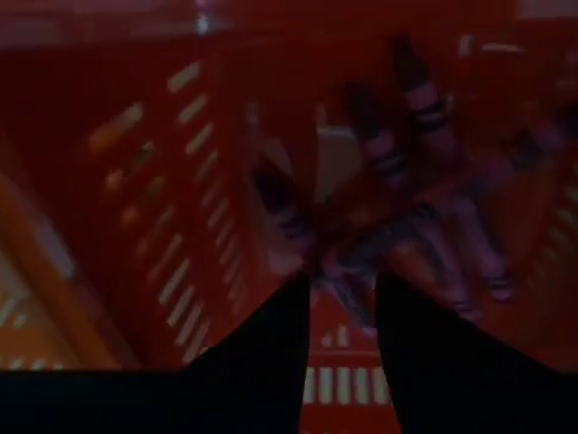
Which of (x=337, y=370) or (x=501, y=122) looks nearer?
(x=501, y=122)

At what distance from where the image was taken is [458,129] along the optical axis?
96 mm

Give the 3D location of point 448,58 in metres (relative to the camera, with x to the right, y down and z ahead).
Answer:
(0.036, -0.036, 0.087)

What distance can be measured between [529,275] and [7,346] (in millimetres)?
170

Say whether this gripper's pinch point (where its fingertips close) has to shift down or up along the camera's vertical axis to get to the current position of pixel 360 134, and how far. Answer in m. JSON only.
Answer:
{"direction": "up", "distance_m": 0.040}

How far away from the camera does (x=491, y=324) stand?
0.441ft

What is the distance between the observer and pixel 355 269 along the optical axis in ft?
0.395

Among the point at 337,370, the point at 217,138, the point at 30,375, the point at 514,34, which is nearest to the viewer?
the point at 30,375

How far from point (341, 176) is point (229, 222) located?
0.036m

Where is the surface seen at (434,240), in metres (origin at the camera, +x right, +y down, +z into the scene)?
(0.043, 0.007, 0.115)

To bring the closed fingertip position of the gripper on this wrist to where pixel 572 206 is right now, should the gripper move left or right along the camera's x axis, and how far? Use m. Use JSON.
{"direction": "right", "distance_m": 0.060}

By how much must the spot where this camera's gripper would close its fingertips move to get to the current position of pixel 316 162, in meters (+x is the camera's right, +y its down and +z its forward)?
(-0.008, -0.034, -0.002)

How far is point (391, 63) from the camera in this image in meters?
0.089

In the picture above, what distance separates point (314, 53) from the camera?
9.0 cm

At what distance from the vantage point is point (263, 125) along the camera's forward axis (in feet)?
0.334

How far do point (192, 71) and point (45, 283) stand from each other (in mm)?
53

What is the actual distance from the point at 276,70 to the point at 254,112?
12 millimetres

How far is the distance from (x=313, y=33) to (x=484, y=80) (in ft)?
0.135

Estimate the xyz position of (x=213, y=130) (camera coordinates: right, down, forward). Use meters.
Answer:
(-0.019, -0.022, 0.101)

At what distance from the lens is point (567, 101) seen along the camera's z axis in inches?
3.45

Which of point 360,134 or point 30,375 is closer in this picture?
point 30,375

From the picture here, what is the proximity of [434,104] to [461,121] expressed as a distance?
10mm

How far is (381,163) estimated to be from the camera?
101mm

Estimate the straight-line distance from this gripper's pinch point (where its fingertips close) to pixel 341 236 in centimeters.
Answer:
1.6

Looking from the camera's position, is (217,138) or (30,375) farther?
(217,138)

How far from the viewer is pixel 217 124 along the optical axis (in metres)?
0.101

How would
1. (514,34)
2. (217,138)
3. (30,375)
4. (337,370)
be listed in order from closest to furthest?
1. (30,375)
2. (514,34)
3. (217,138)
4. (337,370)
